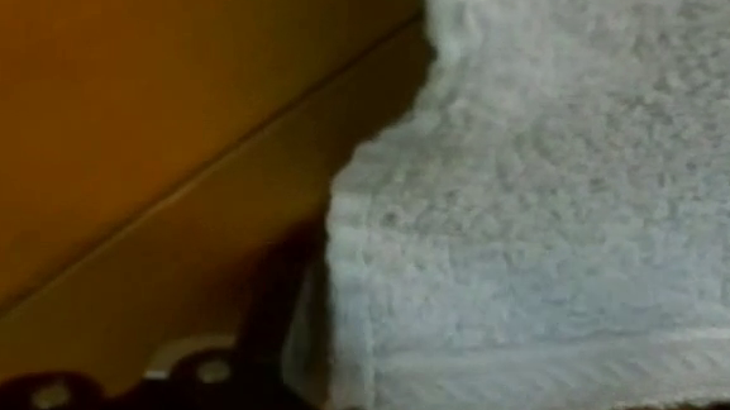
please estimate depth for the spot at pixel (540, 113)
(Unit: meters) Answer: 0.157 meters
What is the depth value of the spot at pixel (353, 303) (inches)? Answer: 6.2 inches
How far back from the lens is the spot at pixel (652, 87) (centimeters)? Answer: 16.8 centimeters
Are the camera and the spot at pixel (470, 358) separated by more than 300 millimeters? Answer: no
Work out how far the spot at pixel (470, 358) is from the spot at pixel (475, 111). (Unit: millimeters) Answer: 47 millimeters
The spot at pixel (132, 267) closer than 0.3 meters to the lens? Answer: yes
